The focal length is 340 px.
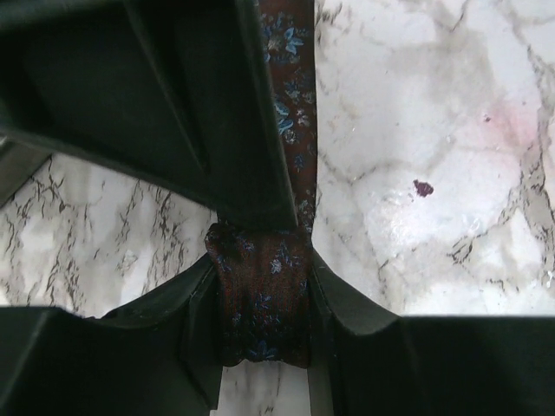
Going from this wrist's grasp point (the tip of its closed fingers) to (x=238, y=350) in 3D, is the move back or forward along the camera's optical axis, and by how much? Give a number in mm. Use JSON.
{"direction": "back", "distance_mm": 37}

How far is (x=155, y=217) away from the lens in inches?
6.25

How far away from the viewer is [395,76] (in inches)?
6.76

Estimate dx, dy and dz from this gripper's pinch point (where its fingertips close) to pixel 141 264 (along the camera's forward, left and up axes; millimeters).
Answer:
(5, 57, -5)

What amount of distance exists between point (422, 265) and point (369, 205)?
0.117ft

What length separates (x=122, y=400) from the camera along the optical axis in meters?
0.055

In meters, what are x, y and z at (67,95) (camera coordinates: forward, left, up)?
(0.080, 0.050, 0.028)

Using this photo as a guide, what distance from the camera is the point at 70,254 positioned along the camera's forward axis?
156 millimetres

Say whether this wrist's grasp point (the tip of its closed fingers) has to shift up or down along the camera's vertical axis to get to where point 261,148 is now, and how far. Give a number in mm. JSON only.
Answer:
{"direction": "up", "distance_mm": 36}

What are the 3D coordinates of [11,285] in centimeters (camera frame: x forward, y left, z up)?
(15.4, 12.3, -3.4)

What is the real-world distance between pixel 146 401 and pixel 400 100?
0.164 metres

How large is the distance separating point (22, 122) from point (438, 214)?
6.15 inches

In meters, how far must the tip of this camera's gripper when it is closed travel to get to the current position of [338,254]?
0.033

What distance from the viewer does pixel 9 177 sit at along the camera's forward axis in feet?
0.483

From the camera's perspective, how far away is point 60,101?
0.080 meters

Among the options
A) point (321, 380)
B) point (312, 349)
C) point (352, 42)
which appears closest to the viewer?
point (321, 380)

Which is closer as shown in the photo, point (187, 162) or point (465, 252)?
point (187, 162)

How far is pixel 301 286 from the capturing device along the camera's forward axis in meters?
0.108

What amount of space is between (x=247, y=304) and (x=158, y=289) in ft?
0.091

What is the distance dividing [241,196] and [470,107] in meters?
0.133

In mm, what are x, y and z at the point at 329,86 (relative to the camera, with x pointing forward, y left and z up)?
(171, -25, 64)

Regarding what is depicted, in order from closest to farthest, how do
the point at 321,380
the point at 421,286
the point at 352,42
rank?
the point at 321,380, the point at 421,286, the point at 352,42

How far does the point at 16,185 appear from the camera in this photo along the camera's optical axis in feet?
0.502

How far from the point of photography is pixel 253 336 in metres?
0.108

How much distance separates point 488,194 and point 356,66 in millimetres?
90

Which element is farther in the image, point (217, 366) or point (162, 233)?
point (162, 233)
